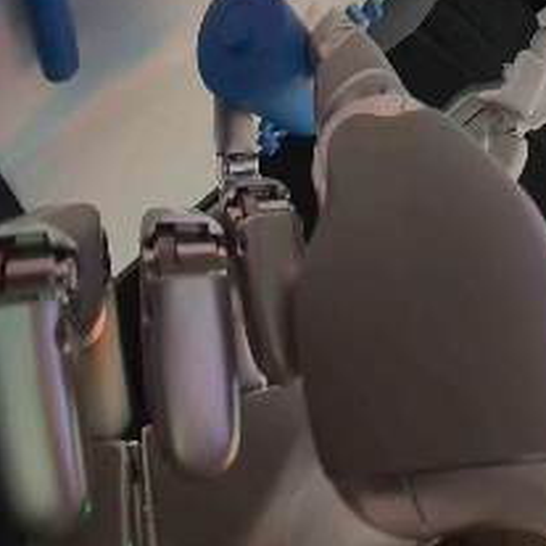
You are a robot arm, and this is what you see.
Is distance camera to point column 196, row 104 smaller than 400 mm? yes
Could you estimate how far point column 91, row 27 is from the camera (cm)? 10.9 cm
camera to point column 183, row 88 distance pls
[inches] 7.5 in
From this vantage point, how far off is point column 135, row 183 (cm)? 23.4 cm
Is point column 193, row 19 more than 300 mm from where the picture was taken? no
